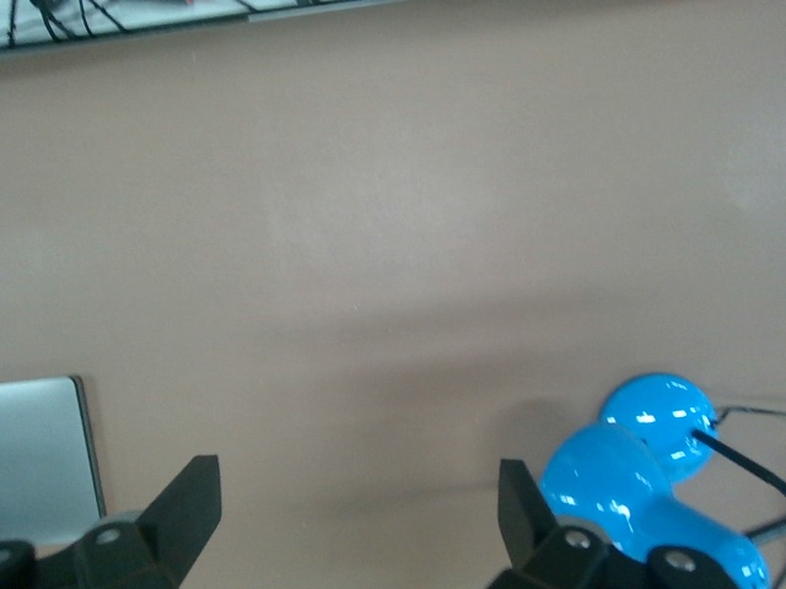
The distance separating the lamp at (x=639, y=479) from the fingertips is 10.6 inches.
